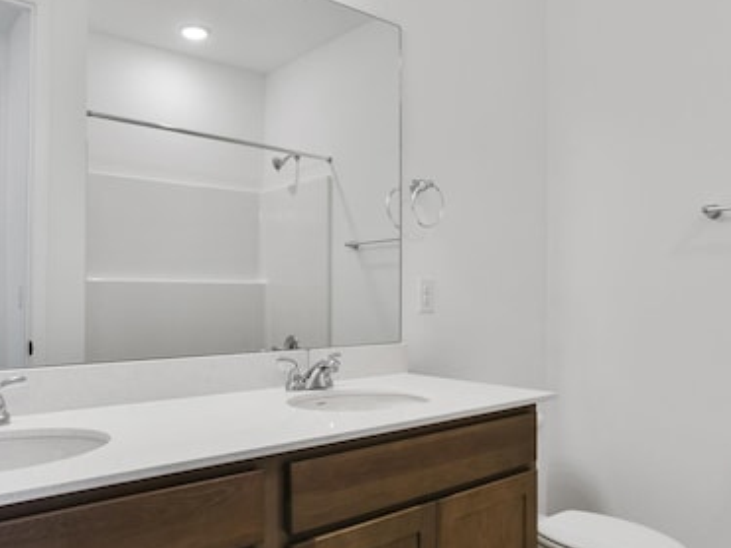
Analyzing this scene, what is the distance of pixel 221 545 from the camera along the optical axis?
3.03 ft

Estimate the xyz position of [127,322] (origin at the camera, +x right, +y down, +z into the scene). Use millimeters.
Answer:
(-566, 116, 1417)

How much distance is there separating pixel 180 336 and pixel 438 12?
140 centimetres

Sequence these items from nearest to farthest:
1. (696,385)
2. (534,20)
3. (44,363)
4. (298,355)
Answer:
1. (44,363)
2. (298,355)
3. (696,385)
4. (534,20)

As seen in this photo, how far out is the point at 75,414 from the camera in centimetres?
122

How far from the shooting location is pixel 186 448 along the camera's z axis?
0.94 m

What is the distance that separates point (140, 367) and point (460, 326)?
44.0 inches

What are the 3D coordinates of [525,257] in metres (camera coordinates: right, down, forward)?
(0.61, -0.06, 2.38)

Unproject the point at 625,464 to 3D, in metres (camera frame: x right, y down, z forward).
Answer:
(0.95, 0.70, 2.22)

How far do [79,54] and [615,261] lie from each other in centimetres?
186

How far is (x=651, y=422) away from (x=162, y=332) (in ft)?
5.58

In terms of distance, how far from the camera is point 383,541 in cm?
115

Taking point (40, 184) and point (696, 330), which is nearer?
point (40, 184)

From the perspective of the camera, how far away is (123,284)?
56.0 inches

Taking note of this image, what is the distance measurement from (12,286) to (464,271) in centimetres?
140

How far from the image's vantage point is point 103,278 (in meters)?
1.40

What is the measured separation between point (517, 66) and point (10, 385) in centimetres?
202

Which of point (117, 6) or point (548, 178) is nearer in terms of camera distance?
point (117, 6)

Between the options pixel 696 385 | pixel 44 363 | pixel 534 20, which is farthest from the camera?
pixel 534 20

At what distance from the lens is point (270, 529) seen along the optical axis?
1.01 m

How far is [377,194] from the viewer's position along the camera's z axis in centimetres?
194

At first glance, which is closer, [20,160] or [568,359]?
[20,160]

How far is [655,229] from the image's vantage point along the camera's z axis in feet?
7.17
